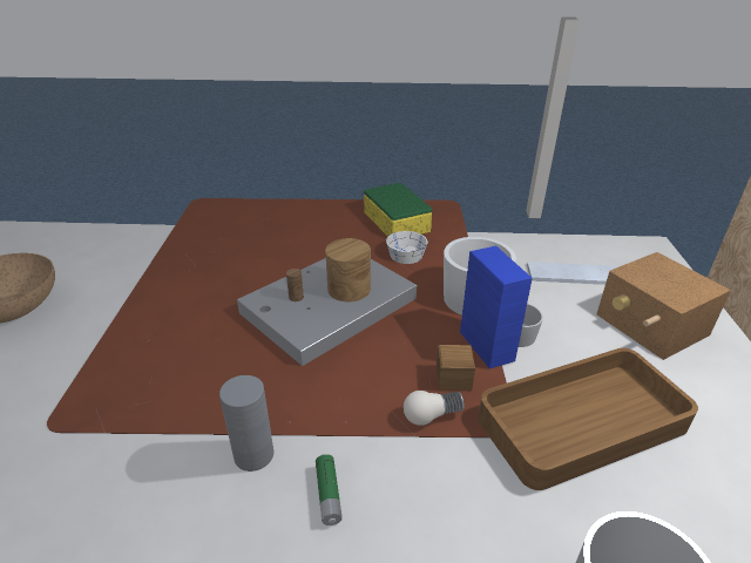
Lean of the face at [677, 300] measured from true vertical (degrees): 90
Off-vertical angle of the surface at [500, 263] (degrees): 90
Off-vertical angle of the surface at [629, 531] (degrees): 0
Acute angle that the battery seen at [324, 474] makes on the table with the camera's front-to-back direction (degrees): 11
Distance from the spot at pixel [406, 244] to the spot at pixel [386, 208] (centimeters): 6
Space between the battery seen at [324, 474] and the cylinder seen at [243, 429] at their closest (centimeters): 4
